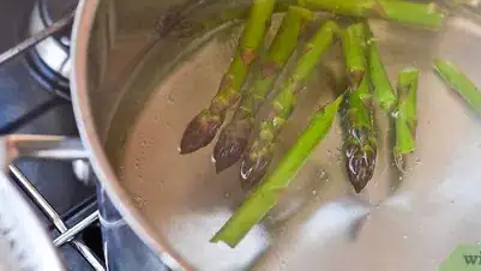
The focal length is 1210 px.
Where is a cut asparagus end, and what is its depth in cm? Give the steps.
Location: (277, 179)
Edge pixels: (226, 242), (341, 97)
Apparent size = √((341 − 226)² + (242 − 97)²) = 185 px
Physical size ≈ 6.5 cm
Depth = focal length × physical size / apparent size = 1210 × 6.5 / 185 = 42.5 cm
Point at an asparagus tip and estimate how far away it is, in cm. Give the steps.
Location: (230, 145)
Edge pixels: (216, 172), (244, 122)
Apparent size = √((244 − 216)² + (172 − 122)²) = 57 px
Physical size ≈ 2.0 cm
Depth = focal length × physical size / apparent size = 1210 × 2.0 / 57 = 42.5 cm
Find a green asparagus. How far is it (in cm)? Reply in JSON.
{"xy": [233, 74], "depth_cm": 45.5}
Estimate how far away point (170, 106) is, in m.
0.45
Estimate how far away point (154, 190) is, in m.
0.43
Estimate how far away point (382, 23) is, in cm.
48.5
